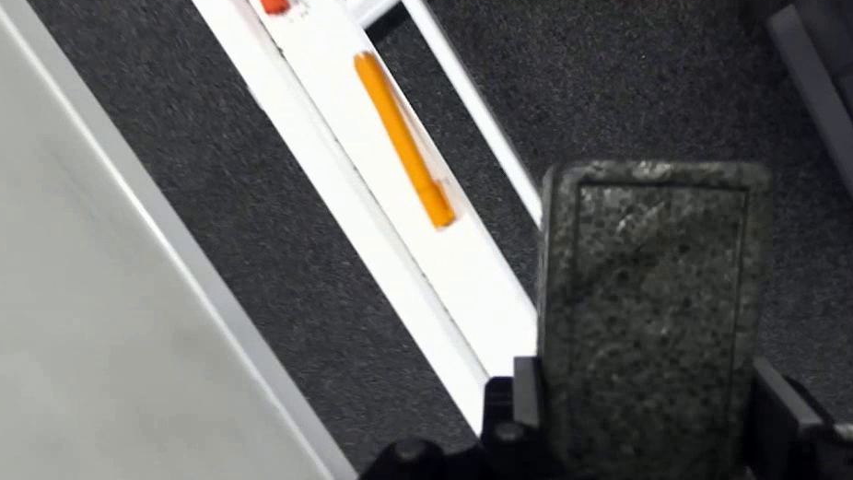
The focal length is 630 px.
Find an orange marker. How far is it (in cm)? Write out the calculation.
Location: (403, 137)
Opposite edges: (361, 53), (447, 225)
Span in pixels = √((447 − 361)² + (225 − 53)²) = 192 px
Real span ≈ 13.7 cm
Depth = focal length × real span / span in pixels = 630 × 13.7 / 192 = 45.0 cm
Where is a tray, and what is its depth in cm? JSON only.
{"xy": [477, 280], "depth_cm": 50.3}
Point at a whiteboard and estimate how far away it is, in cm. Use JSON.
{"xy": [117, 355], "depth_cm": 25.0}
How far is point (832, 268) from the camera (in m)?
1.191
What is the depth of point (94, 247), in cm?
25.6
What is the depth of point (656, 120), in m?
1.170
